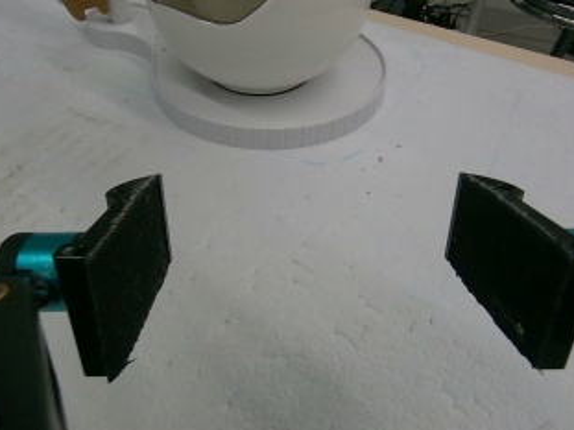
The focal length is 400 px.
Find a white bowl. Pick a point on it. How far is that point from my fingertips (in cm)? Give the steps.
Where the fingertips would meet: pixel (308, 244), depth ≈ 11.2 cm
White bowl: pixel (259, 45), depth ≈ 20.9 cm
Forward = object depth - fingertip depth = 20.9 - 11.2 = 9.7 cm
Right of the fingertips ≈ -1.8 cm
Down from the fingertips ≈ -9.8 cm
Total distance = sqrt(forward^2 + right^2 + down^2) = sqrt(9.7^2 + (-1.8)^2 + (-9.8)^2) = 13.9 cm
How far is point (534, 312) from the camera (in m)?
0.082
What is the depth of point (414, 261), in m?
0.191
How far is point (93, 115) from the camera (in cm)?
26.5
